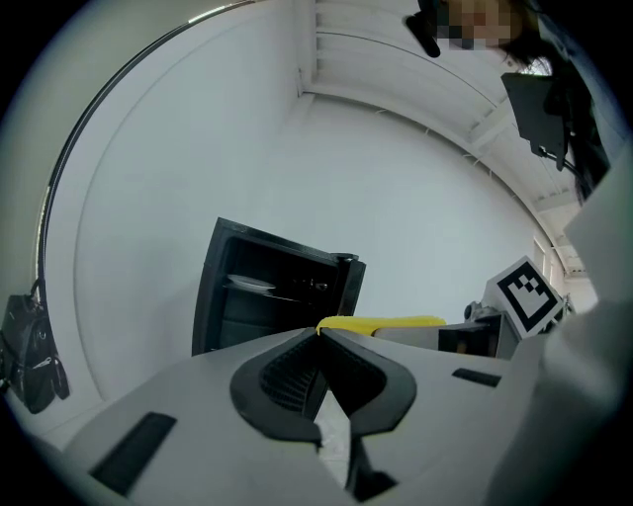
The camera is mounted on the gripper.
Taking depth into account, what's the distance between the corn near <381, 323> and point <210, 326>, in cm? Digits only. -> 40.2
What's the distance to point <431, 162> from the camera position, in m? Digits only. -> 1.170
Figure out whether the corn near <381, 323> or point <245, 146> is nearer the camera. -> corn near <381, 323>
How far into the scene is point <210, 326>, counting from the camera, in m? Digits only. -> 0.316
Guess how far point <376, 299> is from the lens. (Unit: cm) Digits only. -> 108.0
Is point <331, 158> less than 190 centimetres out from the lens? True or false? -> true
